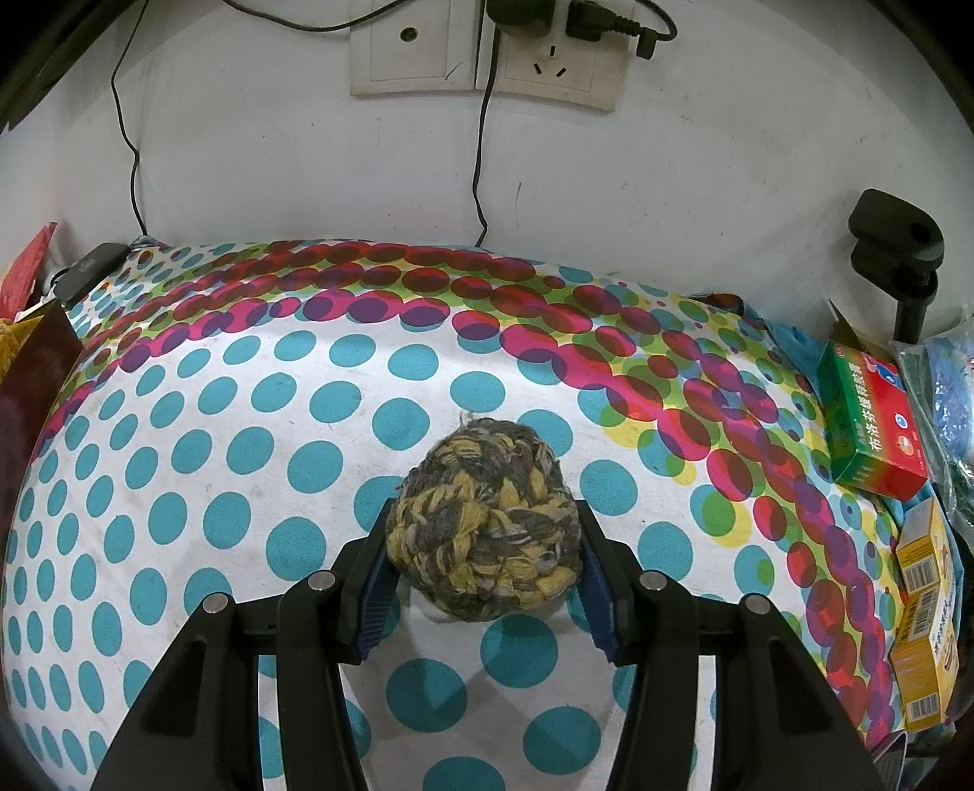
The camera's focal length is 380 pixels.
### How wide must the gripper open to fit around the woven yellow-grey ball?
4.7 centimetres

